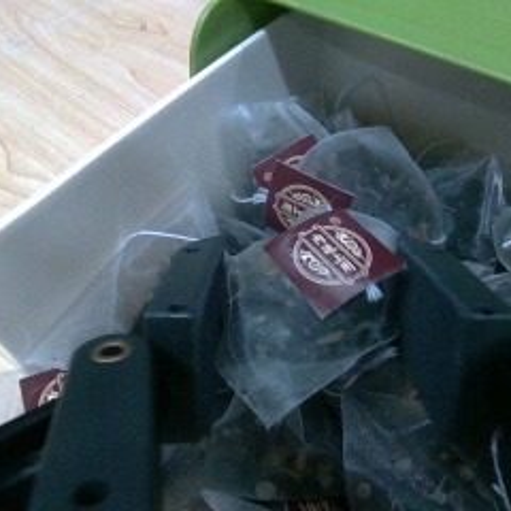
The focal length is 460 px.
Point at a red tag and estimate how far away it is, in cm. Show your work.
Position in the image: (331, 256)
Opposite edges: (292, 282), (370, 233)
Span in pixels = sqrt((370 - 292)^2 + (282 - 233)^2) = 92 px
True span ≈ 1.7 cm
Depth = focal length * true span / span in pixels = 460 * 1.7 / 92 = 8.5 cm
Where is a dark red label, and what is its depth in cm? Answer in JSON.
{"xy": [290, 154], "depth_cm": 12.0}
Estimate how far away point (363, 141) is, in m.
0.117
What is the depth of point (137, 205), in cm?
11.3
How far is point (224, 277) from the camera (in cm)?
8.4
